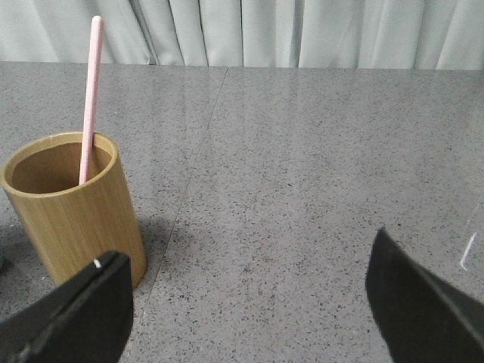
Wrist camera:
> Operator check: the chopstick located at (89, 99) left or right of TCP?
I'm going with left.
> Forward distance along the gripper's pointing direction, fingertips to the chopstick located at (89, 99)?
19.3 cm ahead.
